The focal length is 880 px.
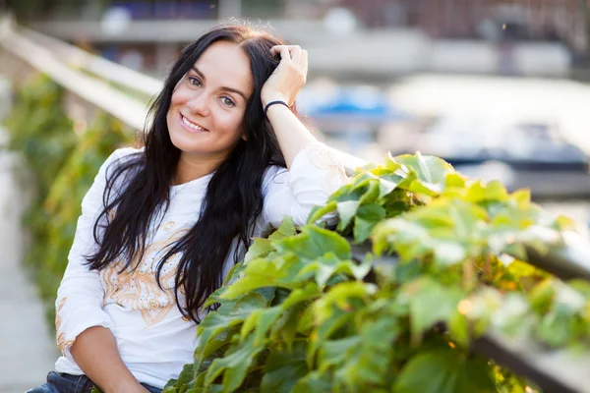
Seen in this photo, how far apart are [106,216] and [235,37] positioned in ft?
1.77

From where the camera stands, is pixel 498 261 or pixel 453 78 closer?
pixel 498 261

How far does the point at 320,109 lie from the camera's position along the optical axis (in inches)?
961

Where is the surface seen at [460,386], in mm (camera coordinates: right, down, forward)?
(213, 244, 1125)

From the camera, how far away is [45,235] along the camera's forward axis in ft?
16.3

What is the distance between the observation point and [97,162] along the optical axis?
156 inches

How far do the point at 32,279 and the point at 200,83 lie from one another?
3192mm

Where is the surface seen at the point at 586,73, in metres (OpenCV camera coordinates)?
(14.52, -6.15, 43.62)

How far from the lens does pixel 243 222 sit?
204 centimetres

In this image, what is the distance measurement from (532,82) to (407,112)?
18.1 m

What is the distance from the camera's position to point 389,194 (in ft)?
5.04

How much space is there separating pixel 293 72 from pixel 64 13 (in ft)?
137

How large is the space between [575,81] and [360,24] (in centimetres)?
1147

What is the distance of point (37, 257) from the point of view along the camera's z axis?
502 cm

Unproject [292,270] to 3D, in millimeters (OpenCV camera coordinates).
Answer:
(-4, 114, 1340)

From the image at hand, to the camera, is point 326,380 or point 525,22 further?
point 525,22

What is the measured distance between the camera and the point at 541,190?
1980cm

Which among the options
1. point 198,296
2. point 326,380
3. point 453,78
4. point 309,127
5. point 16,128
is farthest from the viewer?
point 453,78

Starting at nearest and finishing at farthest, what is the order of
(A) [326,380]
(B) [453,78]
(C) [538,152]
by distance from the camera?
(A) [326,380]
(C) [538,152]
(B) [453,78]

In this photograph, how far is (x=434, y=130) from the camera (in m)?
21.3

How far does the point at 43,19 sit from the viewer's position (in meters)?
40.3

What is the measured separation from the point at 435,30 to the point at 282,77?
46597 mm
